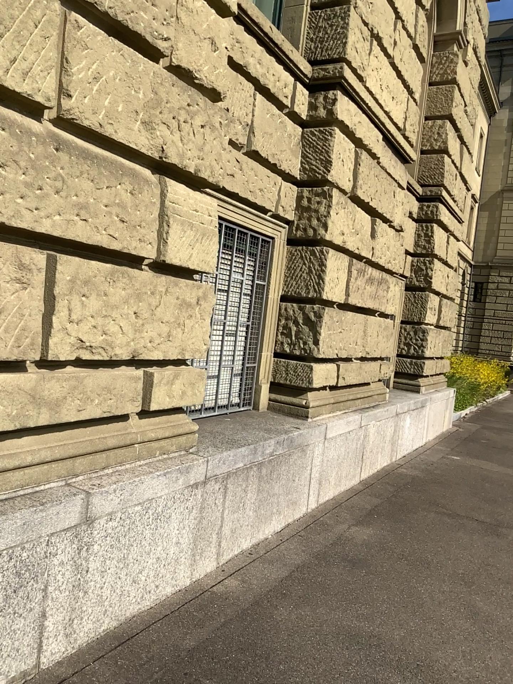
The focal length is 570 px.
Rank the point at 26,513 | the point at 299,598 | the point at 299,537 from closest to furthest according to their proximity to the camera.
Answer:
1. the point at 26,513
2. the point at 299,598
3. the point at 299,537

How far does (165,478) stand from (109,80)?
6.39 ft

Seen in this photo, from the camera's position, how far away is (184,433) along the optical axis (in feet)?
11.1

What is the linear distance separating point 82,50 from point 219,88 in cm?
109

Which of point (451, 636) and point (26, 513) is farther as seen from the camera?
point (451, 636)

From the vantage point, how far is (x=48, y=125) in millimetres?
2279

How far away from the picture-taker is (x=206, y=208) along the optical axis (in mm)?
3254

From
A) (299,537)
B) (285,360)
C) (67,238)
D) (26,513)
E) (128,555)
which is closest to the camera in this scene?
(26,513)

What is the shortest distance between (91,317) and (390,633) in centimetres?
222

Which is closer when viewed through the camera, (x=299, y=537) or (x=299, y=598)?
(x=299, y=598)

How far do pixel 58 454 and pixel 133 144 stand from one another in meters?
1.48

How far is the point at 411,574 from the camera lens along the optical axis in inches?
148

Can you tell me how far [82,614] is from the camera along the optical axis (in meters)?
2.52

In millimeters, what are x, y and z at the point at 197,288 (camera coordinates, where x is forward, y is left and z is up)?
(3205, 325, 258)

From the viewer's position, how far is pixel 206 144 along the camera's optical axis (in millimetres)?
3264

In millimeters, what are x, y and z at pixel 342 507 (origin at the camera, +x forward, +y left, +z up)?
(4934, -748, -1498)

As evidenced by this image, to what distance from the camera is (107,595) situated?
265 cm

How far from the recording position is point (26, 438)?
2.35 metres

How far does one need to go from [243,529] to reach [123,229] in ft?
7.22

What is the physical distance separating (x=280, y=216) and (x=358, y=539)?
2.70m

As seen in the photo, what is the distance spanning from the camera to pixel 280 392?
4.98m

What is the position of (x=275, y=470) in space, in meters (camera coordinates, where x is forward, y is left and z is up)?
(4.19, -0.14, -1.00)

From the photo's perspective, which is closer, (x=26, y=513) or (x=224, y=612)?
(x=26, y=513)
